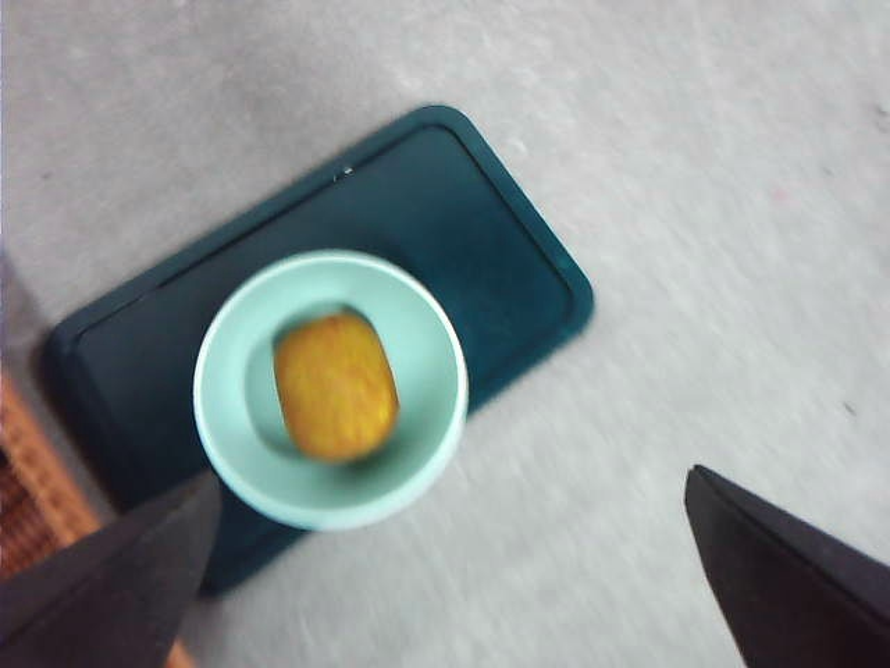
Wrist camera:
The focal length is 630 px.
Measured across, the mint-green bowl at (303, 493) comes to 123 mm.
